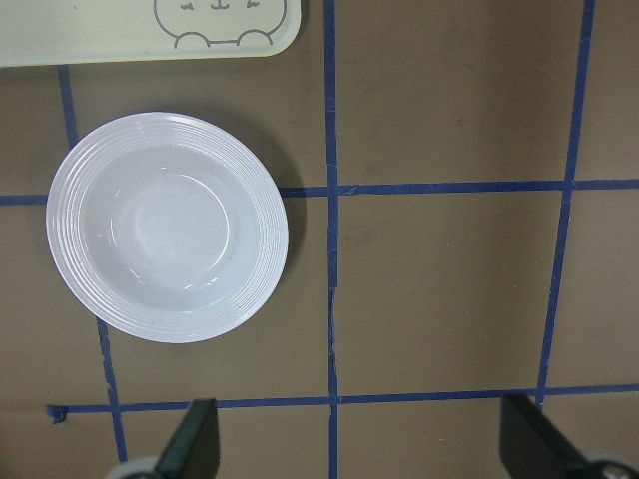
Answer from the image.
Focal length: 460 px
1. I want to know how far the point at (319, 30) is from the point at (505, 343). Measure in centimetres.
38.1
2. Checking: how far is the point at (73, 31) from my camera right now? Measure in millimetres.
408
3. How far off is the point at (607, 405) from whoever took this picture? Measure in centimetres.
54.6
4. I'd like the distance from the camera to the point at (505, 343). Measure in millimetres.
516
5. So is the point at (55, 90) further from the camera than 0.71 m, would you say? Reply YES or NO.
NO.
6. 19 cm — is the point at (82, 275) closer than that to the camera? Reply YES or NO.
NO.
